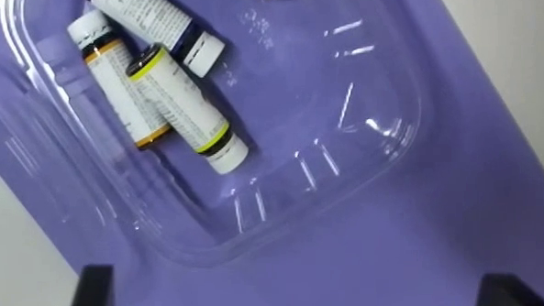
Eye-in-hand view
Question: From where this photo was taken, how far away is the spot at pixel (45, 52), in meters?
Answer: Approximately 0.373 meters.

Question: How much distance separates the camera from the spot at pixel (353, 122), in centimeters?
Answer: Maybe 39.2 centimeters.

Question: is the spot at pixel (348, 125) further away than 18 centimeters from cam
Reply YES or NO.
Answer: YES

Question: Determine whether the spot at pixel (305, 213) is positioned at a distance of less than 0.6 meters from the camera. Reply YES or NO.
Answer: YES

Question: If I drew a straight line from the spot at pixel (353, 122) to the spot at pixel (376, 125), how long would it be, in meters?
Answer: Roughly 0.013 meters in a straight line.

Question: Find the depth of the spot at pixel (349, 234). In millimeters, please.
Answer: Somewhere near 405 millimeters.

